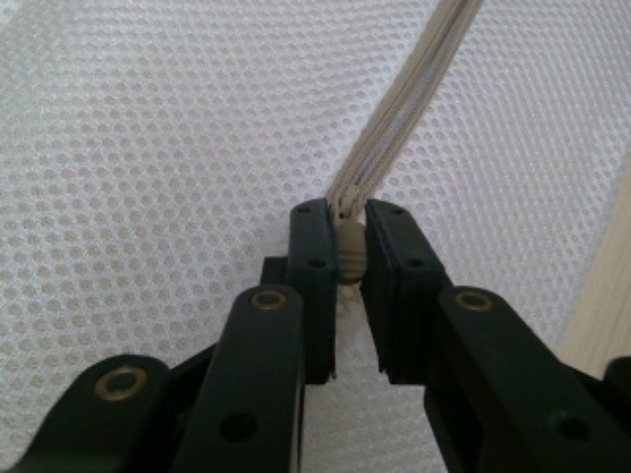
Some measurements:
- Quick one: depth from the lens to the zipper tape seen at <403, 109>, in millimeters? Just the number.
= 142
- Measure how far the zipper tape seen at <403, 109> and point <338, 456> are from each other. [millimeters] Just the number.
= 109
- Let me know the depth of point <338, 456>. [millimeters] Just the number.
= 119
